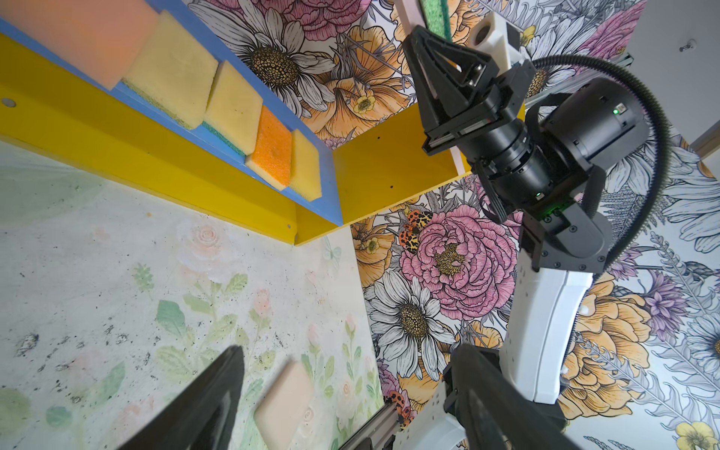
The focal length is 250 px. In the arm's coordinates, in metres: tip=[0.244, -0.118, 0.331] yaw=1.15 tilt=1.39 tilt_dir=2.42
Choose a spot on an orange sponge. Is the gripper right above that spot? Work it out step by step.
Orange sponge: at (96, 33)
Going straight down, the gripper lands at: (24, 428)
Gap right in the image ≈ -0.150 m (as if seen from straight overhead; perspective puts the point's pixel right of the landing spot)
Gap up in the image ≈ 0.217 m
Image right, in the arm's axes = (cos(yaw), sin(yaw)) = (cos(1.15), sin(1.15)) = (0.408, 0.913)
Image up, in the arm's axes = (-sin(yaw), cos(yaw)) = (-0.913, 0.408)
Move = gap right × image right + gap up × image up = -0.150 × (0.408, 0.913) + 0.217 × (-0.913, 0.408) = (-0.259, -0.048) m
New position = tip + move = (0.244, -0.118) + (-0.259, -0.048) = (-0.015, -0.166) m
Distance to move = √((-0.259)² + (-0.048)²) = 0.263 m
Lined up (within 0.02 m)? 0.263 ≥ 0.02, so no
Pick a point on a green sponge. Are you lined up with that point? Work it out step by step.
Green sponge: at (441, 19)
Going straight down, the gripper lands at: (24, 428)
Gap right in the image ≈ -0.002 m
Gap up in the image ≈ 0.244 m
Image right, in the arm's axes = (cos(yaw), sin(yaw)) = (cos(1.15), sin(1.15)) = (0.408, 0.913)
Image up, in the arm's axes = (-sin(yaw), cos(yaw)) = (-0.913, 0.408)
Move = gap right × image right + gap up × image up = -0.002 × (0.408, 0.913) + 0.244 × (-0.913, 0.408) = (-0.224, 0.098) m
New position = tip + move = (0.244, -0.118) + (-0.224, 0.098) = (0.020, -0.020) m
Distance to move = √((-0.224)² + 0.098²) = 0.244 m
Lined up (within 0.02 m)? 0.244 ≥ 0.02, so no
